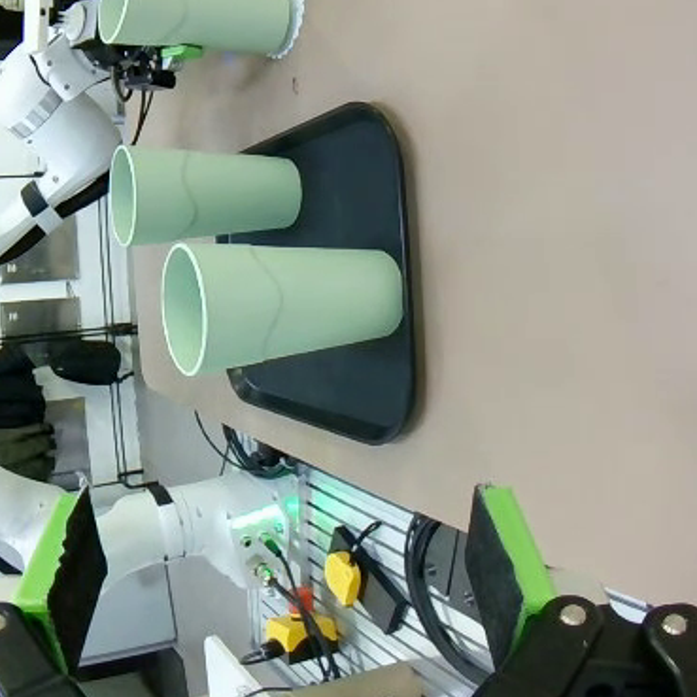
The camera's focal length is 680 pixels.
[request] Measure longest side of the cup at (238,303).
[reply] 17.1 centimeters
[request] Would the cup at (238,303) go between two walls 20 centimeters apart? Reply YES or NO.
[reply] YES
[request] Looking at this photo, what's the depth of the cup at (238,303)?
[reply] 41.5 centimeters
